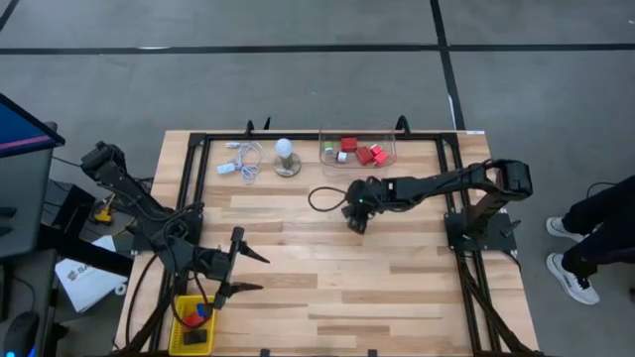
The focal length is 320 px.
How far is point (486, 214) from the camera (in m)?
0.83
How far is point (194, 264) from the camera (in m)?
0.68
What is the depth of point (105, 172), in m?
0.69
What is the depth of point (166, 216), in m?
0.70
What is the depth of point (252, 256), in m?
0.71
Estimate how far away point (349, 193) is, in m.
0.91
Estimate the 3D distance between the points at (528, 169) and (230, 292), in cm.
69.2
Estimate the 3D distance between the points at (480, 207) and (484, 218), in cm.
4.7
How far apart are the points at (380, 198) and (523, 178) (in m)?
0.32
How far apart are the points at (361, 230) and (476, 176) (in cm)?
36.0
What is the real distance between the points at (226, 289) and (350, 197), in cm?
40.7
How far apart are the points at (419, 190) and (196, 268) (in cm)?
53.9
